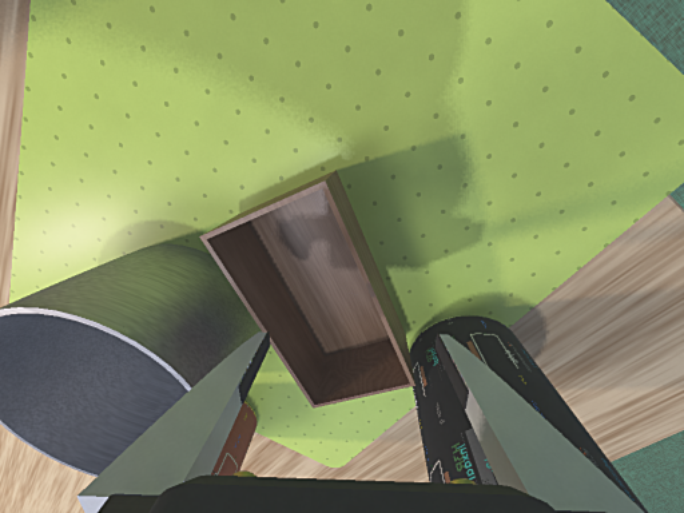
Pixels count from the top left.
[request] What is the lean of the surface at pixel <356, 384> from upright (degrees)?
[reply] 0
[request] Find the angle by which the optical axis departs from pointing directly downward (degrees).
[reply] 24
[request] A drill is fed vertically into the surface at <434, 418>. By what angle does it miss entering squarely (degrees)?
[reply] 90
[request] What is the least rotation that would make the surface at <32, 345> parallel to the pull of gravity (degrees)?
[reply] 2
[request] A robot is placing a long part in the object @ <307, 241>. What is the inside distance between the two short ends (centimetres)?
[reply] 11.5
